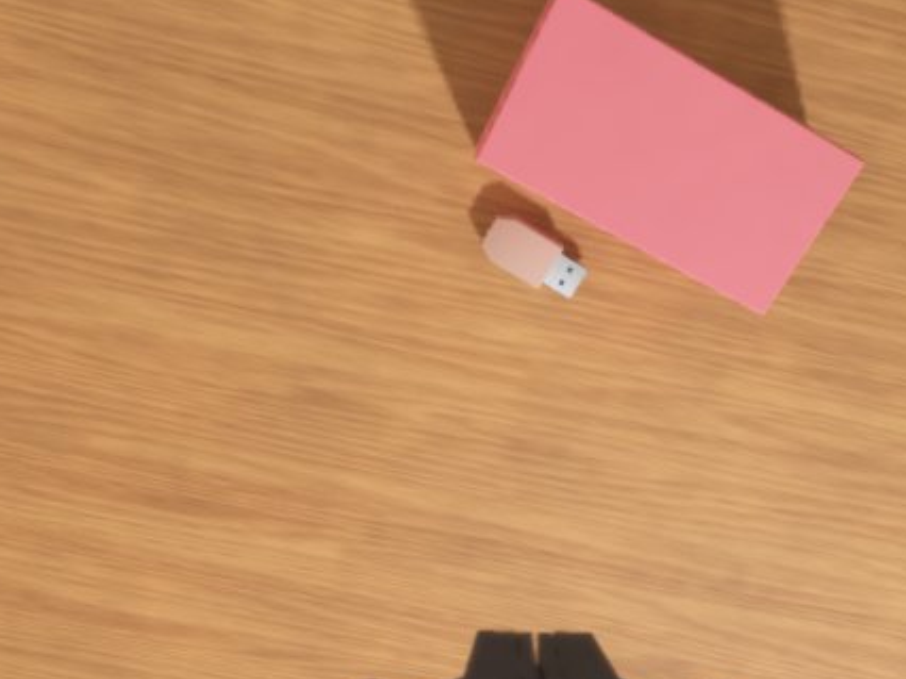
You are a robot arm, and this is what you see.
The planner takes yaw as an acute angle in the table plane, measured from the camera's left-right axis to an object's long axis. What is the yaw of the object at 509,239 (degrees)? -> 30
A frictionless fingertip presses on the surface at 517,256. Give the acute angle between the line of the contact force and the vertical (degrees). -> 0
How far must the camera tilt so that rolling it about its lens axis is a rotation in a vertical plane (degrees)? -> 73
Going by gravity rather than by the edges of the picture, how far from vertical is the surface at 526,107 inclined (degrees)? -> 90
